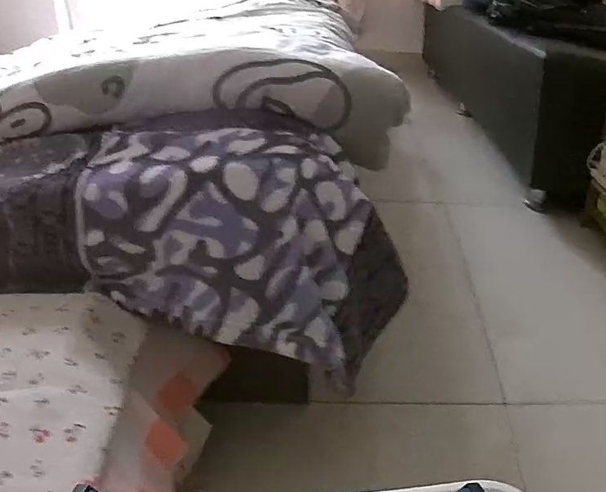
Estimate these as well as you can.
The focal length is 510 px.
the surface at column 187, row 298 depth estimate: 468 millimeters
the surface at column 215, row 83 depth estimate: 545 millimeters
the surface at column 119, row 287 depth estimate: 489 millimeters
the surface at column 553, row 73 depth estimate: 918 millimeters
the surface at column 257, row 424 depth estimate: 636 millimeters
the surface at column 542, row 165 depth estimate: 1046 millimeters
